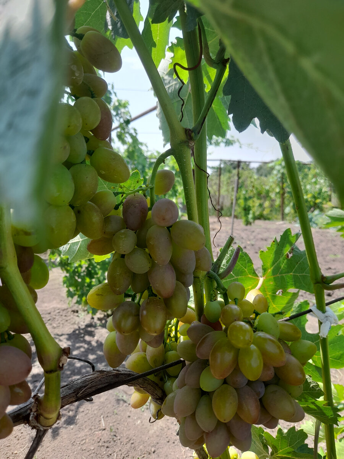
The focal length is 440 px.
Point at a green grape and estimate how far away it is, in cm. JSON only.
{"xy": [59, 224], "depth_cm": 22.4}
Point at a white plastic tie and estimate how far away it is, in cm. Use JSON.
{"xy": [325, 319], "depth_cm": 37.2}
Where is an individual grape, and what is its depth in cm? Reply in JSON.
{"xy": [100, 52], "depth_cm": 24.4}
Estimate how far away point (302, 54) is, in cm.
12.1
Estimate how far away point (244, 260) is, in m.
0.44
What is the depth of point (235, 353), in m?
0.27
